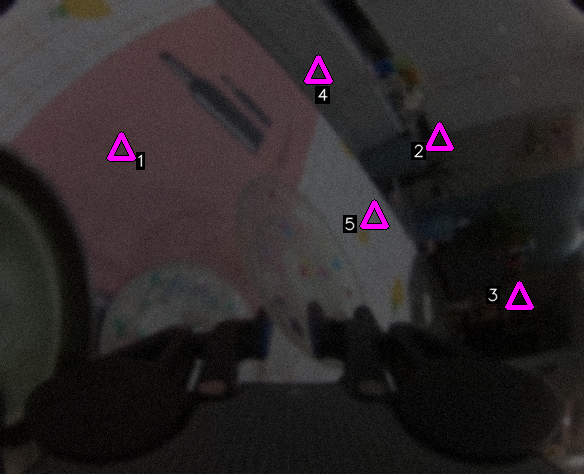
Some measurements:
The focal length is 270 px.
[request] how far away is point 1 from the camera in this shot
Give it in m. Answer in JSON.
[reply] {"value_m": 0.17}
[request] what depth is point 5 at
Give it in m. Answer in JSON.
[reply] {"value_m": 0.54}
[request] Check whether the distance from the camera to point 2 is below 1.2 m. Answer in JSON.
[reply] {"value": false}
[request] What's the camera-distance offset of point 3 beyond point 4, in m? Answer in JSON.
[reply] {"value_m": 1.57}
